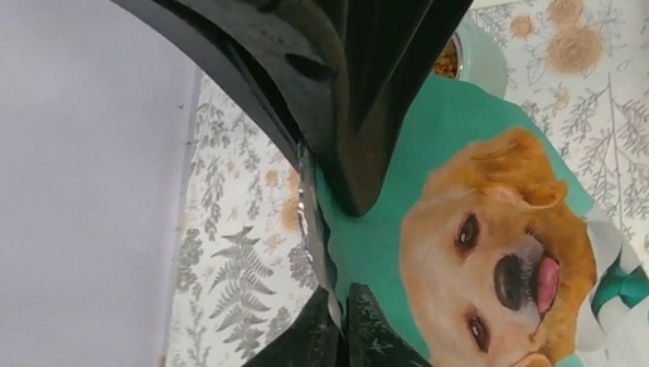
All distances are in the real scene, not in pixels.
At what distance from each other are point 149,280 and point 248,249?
6.04 inches

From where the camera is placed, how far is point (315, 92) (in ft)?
0.310

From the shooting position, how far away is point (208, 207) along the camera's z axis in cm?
67.8

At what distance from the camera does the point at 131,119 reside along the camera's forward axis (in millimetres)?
689

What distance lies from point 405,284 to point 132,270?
57.0 cm

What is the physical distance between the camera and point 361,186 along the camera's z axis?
13.6cm

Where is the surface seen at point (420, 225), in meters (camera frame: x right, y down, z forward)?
(0.030, 0.013, 0.170)

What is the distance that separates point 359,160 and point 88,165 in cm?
57.5

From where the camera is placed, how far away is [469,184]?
0.183m

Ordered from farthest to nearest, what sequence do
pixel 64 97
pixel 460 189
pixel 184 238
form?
1. pixel 184 238
2. pixel 64 97
3. pixel 460 189

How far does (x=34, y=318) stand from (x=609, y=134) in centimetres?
57.4

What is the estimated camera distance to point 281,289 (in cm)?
58.2

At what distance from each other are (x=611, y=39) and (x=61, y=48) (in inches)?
21.95

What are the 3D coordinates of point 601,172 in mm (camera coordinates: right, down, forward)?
(223, -9, 425)

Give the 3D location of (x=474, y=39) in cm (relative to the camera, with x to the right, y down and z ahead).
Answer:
(13.1, -12.4, 47.4)

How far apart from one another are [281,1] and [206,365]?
2.011 feet

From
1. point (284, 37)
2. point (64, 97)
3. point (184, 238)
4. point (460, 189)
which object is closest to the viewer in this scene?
point (284, 37)

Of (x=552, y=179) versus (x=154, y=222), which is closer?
(x=552, y=179)

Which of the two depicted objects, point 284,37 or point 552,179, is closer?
point 284,37

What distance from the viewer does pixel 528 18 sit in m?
0.495

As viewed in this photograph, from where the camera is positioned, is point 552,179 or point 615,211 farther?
point 615,211

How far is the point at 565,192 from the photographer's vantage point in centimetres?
20.6

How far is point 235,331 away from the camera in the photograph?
60.5 centimetres
